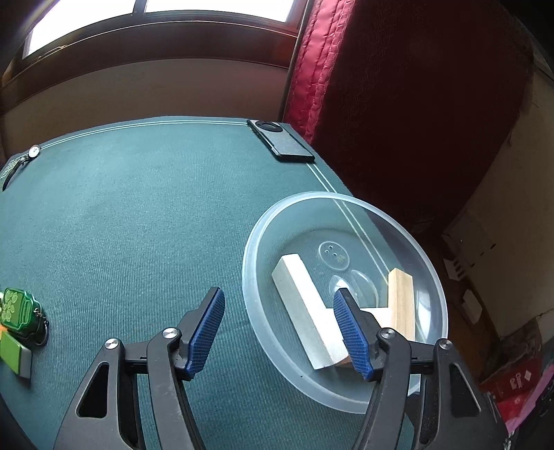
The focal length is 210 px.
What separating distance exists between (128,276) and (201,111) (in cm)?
52.1

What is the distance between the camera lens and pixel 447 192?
88.5cm

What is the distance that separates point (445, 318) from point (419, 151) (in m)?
0.577

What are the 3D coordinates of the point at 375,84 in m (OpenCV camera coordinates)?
(0.206, -0.314, 0.329)

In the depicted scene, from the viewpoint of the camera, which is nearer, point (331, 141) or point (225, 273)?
point (225, 273)

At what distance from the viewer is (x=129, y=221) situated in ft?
0.578

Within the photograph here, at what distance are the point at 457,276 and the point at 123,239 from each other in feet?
6.923

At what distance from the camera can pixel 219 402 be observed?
10.7 centimetres

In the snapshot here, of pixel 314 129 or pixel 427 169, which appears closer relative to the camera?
pixel 314 129

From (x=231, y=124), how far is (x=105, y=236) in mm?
330

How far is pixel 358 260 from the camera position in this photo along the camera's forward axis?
229 millimetres

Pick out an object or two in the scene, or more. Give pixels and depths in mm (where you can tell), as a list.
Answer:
- table (138, 207): 189 mm
- clear bowl (252, 242)

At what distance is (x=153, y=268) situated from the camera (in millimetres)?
156

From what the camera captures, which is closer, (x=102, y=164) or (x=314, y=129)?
(x=102, y=164)

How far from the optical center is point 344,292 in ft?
0.351

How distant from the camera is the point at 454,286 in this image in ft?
4.111

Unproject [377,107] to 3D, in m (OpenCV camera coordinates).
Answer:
(0.222, -0.282, 0.375)

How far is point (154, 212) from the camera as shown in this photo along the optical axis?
7.58 inches
